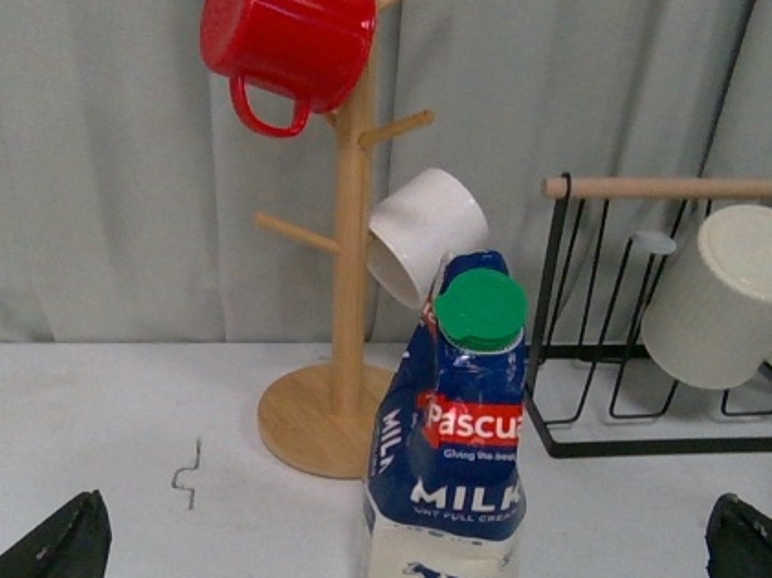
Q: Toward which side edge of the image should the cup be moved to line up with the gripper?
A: right
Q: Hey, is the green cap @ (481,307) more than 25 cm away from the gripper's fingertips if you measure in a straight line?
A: No
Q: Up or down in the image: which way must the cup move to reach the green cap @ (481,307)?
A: down
